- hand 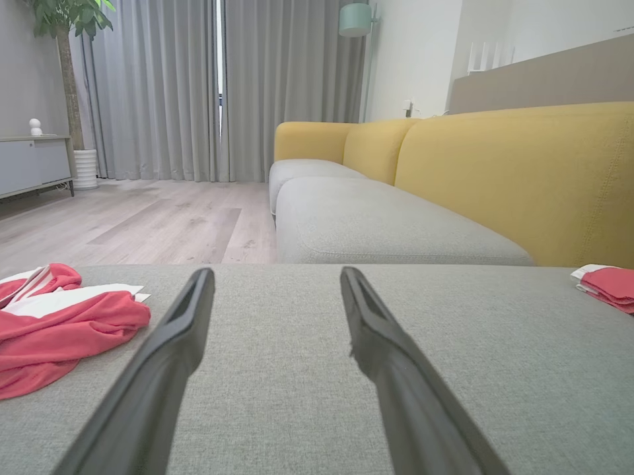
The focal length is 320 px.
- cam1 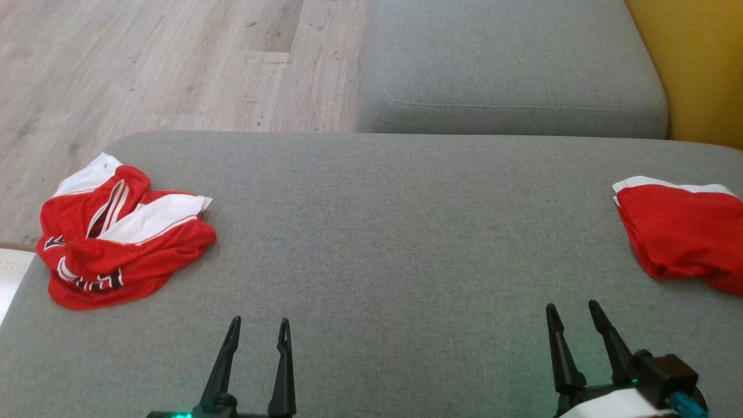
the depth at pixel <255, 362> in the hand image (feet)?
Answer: Roughly 0.9 feet.
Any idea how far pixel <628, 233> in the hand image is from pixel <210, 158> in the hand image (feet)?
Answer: About 11.8 feet, straight-line.
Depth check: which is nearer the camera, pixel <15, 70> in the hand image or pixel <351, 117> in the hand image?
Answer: Should be pixel <15, 70> in the hand image.
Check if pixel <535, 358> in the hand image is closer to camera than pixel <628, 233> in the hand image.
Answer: yes
